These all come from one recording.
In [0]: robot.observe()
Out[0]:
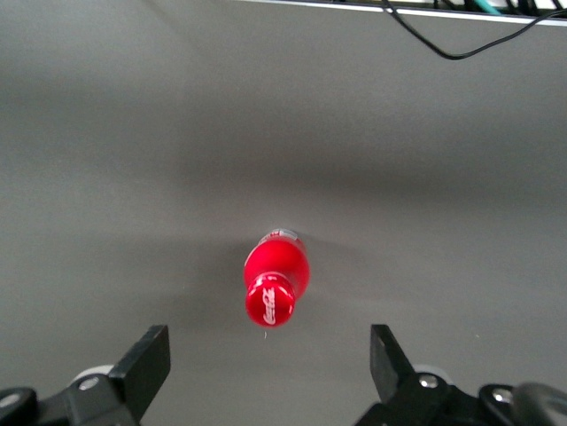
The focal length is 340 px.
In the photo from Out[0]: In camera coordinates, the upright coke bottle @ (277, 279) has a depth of 0.206m.
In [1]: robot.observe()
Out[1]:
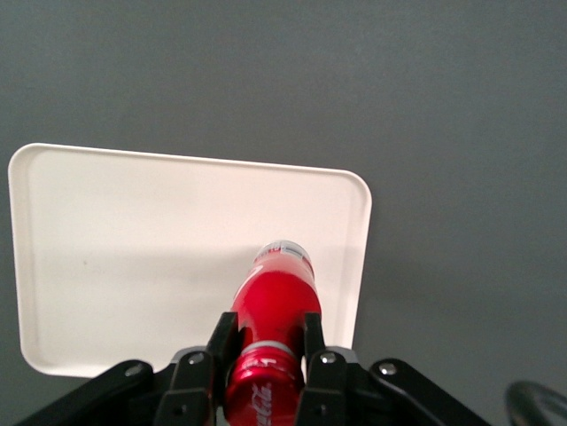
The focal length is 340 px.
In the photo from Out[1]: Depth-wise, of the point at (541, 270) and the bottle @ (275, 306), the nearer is the bottle @ (275, 306).
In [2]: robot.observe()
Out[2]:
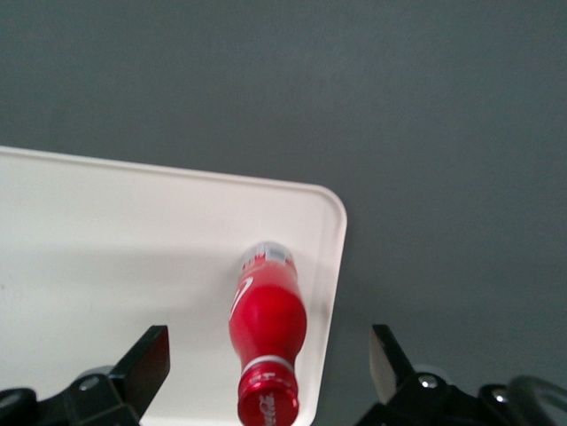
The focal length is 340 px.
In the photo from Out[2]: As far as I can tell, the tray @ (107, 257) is 0.296m from the camera.
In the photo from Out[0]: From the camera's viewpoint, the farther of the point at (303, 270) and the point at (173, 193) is the point at (173, 193).
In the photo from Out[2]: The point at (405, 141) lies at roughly 0.301m from the camera.
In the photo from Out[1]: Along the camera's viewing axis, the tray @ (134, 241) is 0.367m out.
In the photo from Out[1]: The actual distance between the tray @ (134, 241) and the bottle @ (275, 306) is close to 0.263m.
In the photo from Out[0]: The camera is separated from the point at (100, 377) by 0.103m.
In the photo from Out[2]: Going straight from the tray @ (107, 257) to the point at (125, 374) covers 0.216m.
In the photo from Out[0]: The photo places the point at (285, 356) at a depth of 0.375m.
